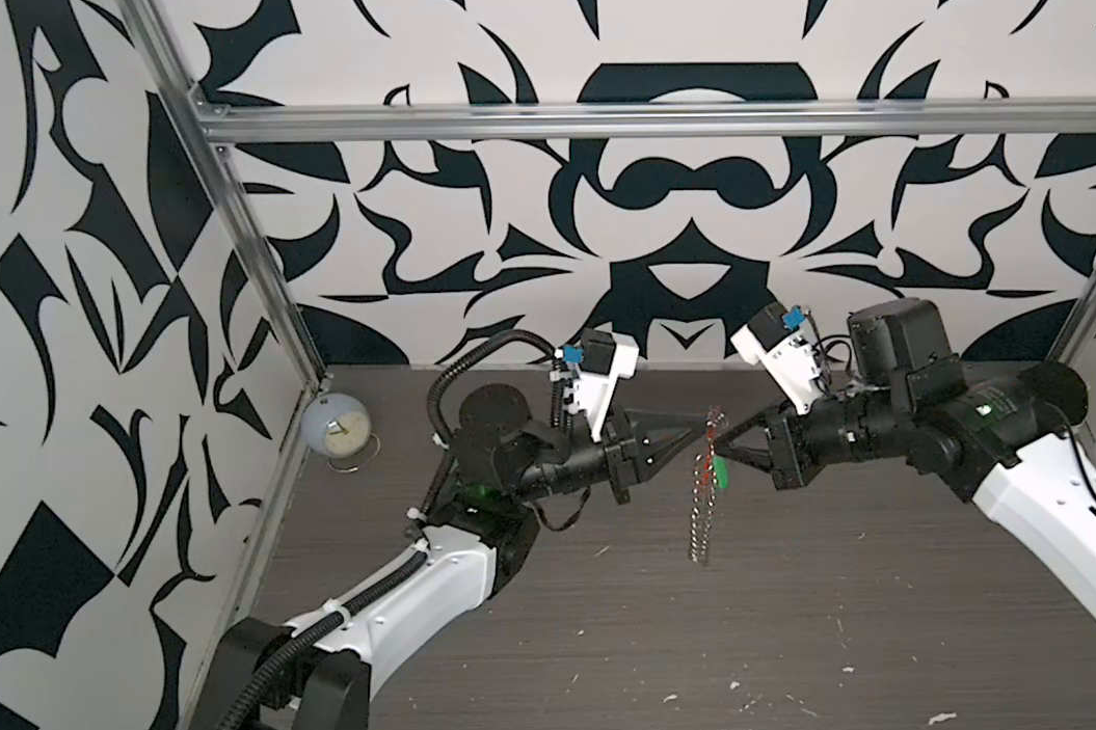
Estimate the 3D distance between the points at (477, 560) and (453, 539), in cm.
2.8
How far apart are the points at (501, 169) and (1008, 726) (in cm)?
91.5
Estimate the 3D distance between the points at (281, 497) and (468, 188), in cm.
51.7
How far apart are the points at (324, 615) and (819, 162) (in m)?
0.838
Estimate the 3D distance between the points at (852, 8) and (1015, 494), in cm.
63.6
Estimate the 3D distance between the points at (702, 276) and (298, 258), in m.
0.582
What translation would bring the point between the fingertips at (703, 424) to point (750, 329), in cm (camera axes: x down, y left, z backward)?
-7.8, -3.5, 7.6
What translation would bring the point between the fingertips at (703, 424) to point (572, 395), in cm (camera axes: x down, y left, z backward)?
-2.4, 11.8, 5.0
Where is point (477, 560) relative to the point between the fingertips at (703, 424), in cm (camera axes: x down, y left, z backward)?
11.1, 18.5, 12.3
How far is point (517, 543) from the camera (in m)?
0.665
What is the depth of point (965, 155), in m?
1.027
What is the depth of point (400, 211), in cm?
107.2
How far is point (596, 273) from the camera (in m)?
1.156
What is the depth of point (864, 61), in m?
0.930
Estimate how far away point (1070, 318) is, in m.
1.217
